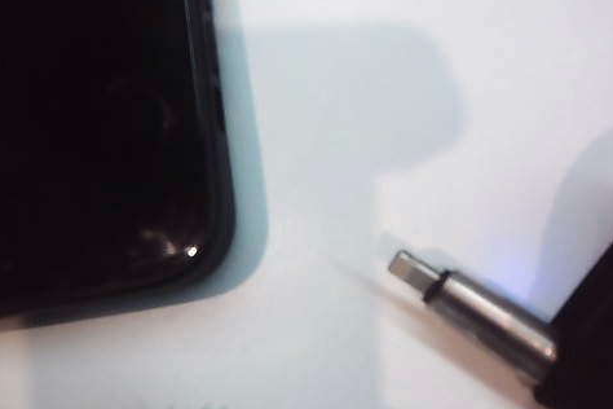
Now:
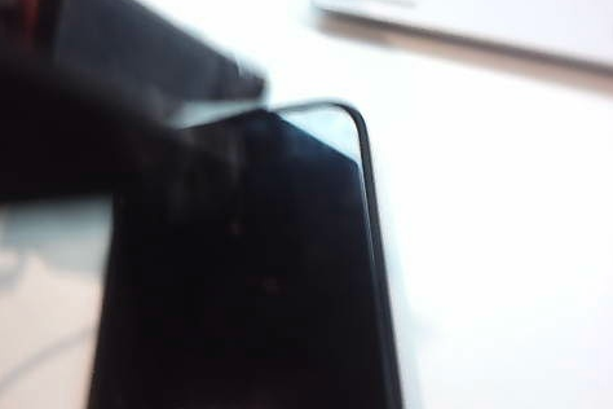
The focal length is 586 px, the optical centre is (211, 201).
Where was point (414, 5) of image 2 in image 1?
out of view
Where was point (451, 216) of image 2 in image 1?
out of view
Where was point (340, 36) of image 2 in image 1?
out of view
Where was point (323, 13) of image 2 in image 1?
out of view
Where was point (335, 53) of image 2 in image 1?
out of view
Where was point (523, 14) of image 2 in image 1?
out of view
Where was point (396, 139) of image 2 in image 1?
out of view
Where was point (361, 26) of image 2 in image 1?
out of view
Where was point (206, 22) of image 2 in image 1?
out of view
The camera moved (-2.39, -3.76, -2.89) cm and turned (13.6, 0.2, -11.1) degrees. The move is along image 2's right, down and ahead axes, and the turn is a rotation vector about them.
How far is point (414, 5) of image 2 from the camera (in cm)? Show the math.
In image 1: out of view, so can't triangulate
Depth by eye ≈ 19.1 cm
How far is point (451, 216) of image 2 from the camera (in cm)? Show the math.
In image 1: out of view, so can't triangulate
Depth by eye ≈ 16.0 cm
